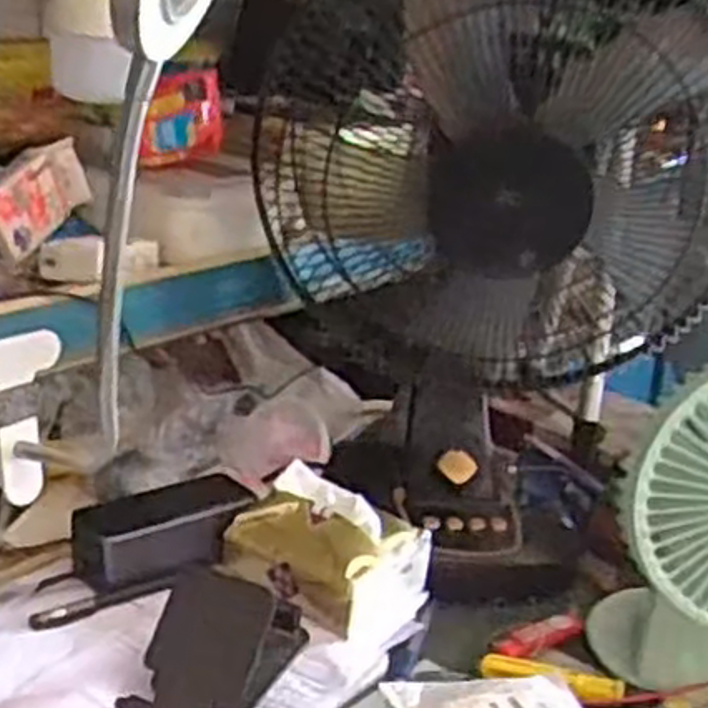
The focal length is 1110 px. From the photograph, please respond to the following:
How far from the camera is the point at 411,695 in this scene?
653mm

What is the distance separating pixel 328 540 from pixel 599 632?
22.0 centimetres

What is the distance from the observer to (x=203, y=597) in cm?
63.5

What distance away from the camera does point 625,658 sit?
0.775 m

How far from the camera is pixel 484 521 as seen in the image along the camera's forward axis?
2.793 feet

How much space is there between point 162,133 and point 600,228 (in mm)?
321

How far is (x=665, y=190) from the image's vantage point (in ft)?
2.361

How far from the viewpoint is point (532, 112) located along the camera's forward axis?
73.6cm

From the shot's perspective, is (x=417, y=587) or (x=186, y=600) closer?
(x=186, y=600)

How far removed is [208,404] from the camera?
0.949 meters

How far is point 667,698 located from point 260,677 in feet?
0.875

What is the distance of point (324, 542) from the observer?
2.437ft

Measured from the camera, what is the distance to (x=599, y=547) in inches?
35.08

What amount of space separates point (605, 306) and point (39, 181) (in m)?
0.410

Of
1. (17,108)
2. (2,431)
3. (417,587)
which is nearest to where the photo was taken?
(2,431)

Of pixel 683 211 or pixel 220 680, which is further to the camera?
pixel 683 211

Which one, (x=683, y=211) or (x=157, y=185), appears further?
(x=157, y=185)

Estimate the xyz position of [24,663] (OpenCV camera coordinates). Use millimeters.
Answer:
(-200, 187, 649)

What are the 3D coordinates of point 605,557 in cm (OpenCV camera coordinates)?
(20.0, 16.2, 88.3)

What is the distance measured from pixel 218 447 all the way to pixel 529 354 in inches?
11.71

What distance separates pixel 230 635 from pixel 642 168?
15.28 inches

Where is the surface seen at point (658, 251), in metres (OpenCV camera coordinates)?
(0.195, -0.064, 0.735)

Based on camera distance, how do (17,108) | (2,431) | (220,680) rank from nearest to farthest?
1. (220,680)
2. (2,431)
3. (17,108)
